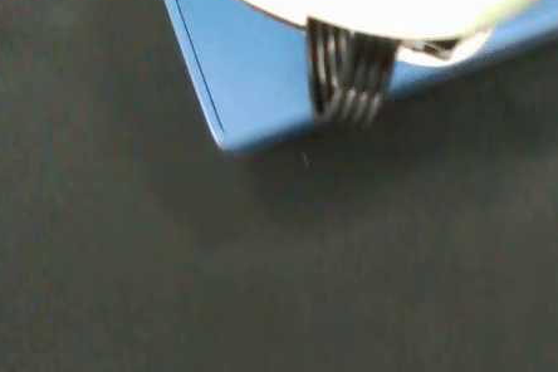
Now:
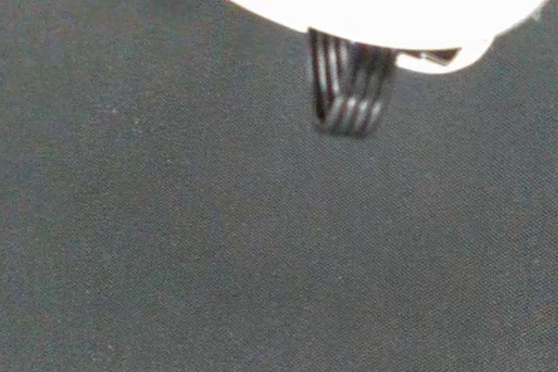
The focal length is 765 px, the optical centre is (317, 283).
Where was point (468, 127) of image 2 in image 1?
[468, 324]
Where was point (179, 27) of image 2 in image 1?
[212, 257]
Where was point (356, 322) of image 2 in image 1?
out of view
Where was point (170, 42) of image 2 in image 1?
[205, 270]
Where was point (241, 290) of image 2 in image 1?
out of view
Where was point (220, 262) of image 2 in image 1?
out of view
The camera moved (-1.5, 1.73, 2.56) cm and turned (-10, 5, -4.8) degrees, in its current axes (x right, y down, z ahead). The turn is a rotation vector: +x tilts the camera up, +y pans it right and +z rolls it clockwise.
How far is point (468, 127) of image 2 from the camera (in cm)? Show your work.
In image 1: (468, 324)
Lens distortion: small
Without the rotation = (468, 324) rotated by (10, -5, 4.8) degrees = (402, 200)
Disparity in y = 200 - 127 = 73 px
Pixels from centre = 200 - 283 = -83 px
Depth = (focal length * move down - pixels from centre * move ahead) / disparity = (765 * 1.73 - (-83) * 2.56) / 73 = (1323.45 - (-212.48)) / 73 = 1535.93 / 73 = 21.0 cm
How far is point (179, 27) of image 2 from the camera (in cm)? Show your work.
In image 1: (212, 257)
Lens distortion: small
Without the rotation = (212, 257) rotated by (10, -5, 4.8) degrees = (148, 108)
Disparity in y = 108 - 27 = 81 px
Pixels from centre = 108 - 283 = -175 px
Depth = (focal length * move down - pixels from centre * move ahead) / disparity = (765 * 1.73 - (-175) * 2.56) / 81 = (1323.45 - (-448)) / 81 = 1771.45 / 81 = 21.9 cm
